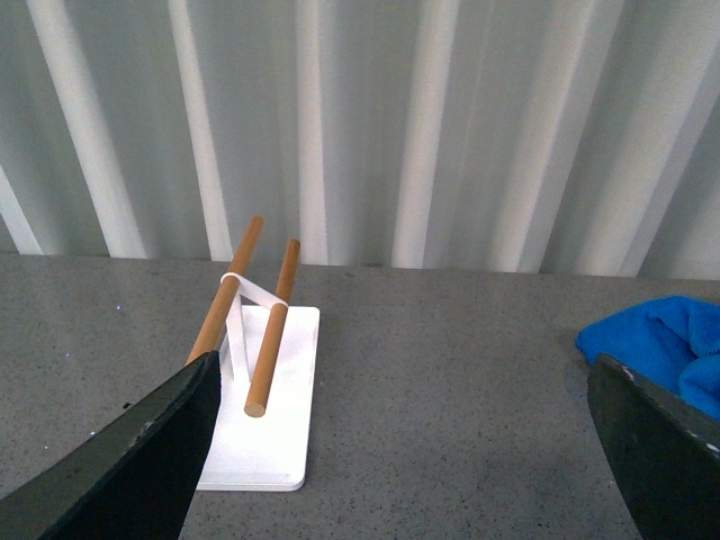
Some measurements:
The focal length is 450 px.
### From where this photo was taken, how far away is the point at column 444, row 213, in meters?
0.655 meters

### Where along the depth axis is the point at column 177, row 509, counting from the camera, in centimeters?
8.3 centimeters

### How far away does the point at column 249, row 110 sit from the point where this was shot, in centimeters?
59.3 centimeters

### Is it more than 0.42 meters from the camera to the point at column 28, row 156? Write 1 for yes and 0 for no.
1

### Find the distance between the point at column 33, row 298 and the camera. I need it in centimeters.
58.9 centimeters

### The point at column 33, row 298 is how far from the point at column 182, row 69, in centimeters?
35.9 centimeters

